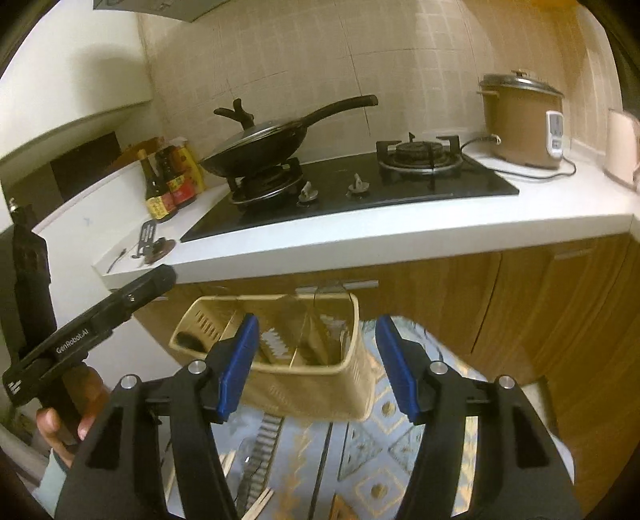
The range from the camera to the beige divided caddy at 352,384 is 178 mm.
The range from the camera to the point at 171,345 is 205 mm.
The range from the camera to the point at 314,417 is 245 mm.
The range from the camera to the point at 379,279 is 391 mm.
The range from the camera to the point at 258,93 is 716 mm.
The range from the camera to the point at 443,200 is 369 mm.
